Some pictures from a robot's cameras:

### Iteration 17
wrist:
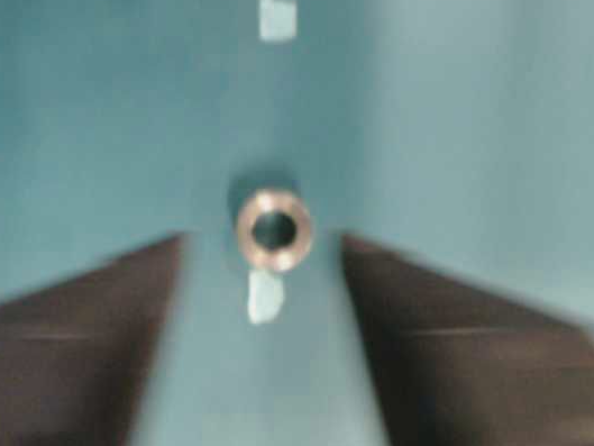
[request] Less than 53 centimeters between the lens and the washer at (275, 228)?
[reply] Yes
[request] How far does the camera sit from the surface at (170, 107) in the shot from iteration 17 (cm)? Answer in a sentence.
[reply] Its depth is about 21.5 centimeters.

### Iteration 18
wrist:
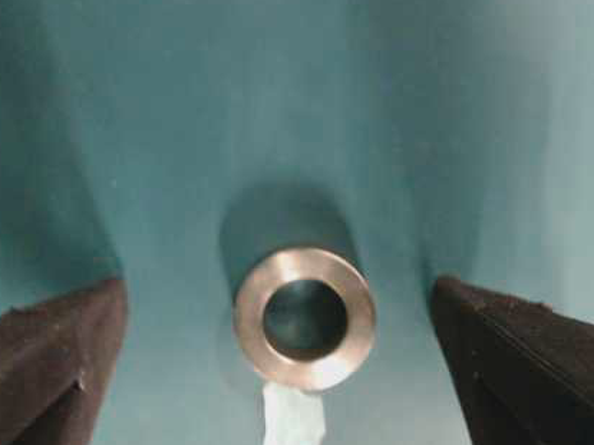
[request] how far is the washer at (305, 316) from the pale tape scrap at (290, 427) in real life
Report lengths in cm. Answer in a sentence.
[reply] It's about 2.0 centimeters.
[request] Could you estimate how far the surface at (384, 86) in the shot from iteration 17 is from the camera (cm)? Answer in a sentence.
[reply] Its depth is about 21.7 centimeters.
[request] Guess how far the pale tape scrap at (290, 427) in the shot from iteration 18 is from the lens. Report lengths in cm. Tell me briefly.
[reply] About 15.4 centimeters.
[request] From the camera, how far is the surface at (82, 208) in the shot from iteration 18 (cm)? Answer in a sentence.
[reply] It's about 14.8 centimeters away.
